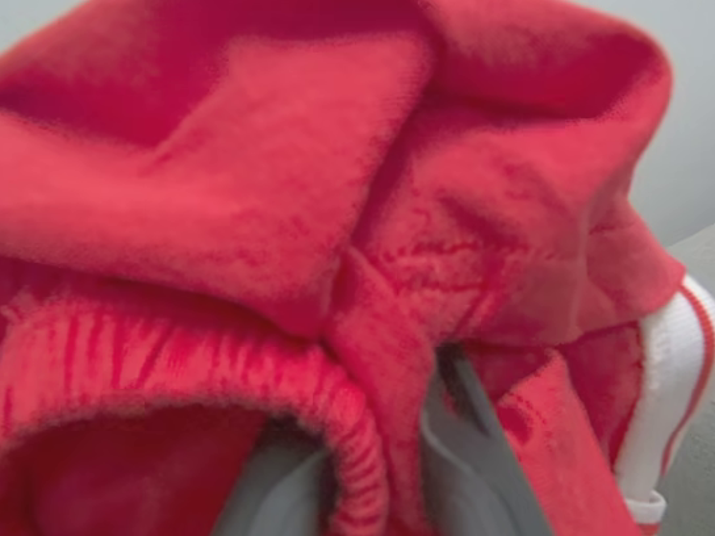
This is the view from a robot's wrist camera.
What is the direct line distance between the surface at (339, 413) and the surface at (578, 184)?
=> 4.9 centimetres
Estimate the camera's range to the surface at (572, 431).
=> 10.0 centimetres
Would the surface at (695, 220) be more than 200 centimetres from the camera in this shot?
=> no
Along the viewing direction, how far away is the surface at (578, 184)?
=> 9.6 centimetres
